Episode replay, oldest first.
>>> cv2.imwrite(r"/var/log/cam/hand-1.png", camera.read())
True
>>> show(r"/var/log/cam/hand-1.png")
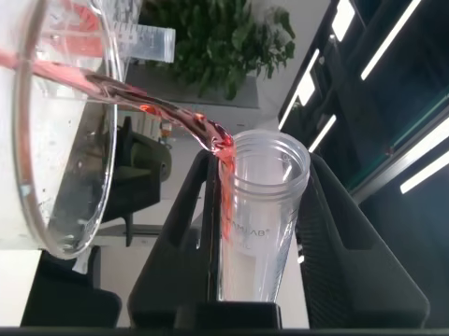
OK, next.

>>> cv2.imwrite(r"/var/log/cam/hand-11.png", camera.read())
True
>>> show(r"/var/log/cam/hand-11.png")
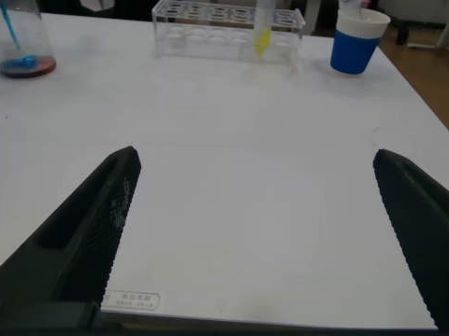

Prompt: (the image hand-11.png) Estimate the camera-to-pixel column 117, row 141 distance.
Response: The depth is 35 centimeters.

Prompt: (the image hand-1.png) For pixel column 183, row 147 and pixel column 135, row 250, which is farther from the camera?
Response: Pixel column 183, row 147 is further.

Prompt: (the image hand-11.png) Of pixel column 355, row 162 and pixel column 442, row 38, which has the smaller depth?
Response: Pixel column 355, row 162 is closest.

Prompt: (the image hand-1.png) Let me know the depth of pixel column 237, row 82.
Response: I'd say 323 centimeters.

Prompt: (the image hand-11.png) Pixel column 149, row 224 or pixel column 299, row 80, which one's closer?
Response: Looks like pixel column 149, row 224.

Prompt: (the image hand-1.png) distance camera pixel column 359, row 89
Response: 435 centimeters, roughly.

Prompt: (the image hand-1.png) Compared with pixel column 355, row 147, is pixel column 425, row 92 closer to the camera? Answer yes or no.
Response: yes

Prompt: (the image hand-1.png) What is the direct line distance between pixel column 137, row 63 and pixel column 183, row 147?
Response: I'd say 109 centimeters.

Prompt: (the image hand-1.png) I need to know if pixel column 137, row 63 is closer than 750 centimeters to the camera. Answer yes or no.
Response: yes

